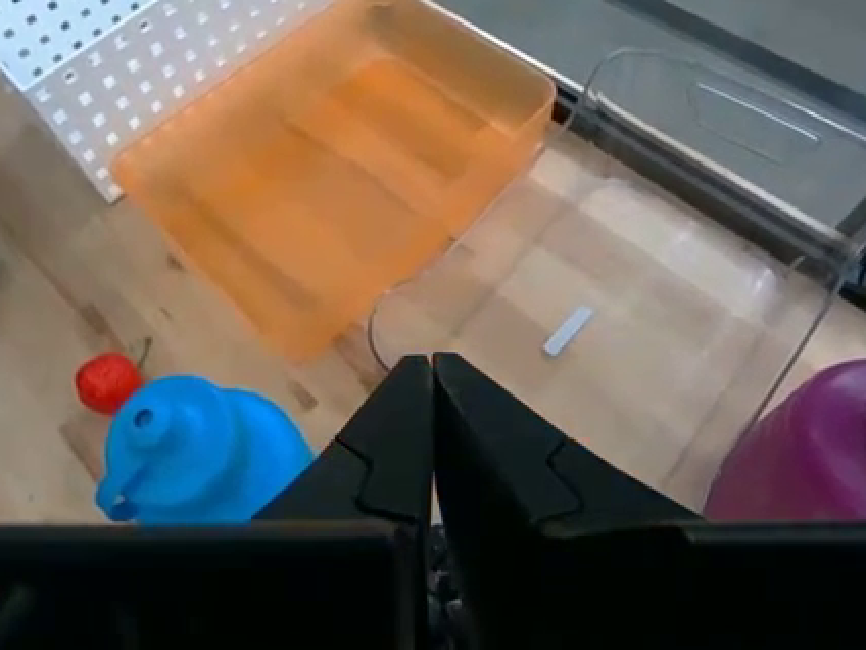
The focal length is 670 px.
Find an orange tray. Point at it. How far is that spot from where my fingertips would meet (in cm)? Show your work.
Where the fingertips would meet: pixel (443, 391), depth ≈ 10.9 cm
Orange tray: pixel (342, 150), depth ≈ 51.2 cm
Ahead = object depth − fingertip depth = 51.2 − 10.9 = 40.3 cm
Right of the fingertips ≈ -3.9 cm
Down from the fingertips ≈ -11.7 cm
Distance = √(ahead² + right² + down²) = √(40.3² + (-3.9)² + (-11.7)²) = 42.1 cm
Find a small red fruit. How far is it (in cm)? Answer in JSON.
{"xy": [107, 385], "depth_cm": 40.1}
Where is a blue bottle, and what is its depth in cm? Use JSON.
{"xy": [197, 450], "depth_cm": 22.0}
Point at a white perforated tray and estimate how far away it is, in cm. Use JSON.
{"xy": [137, 15], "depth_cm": 43.0}
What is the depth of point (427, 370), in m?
0.098
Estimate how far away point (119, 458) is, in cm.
22.0
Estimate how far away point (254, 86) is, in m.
0.497
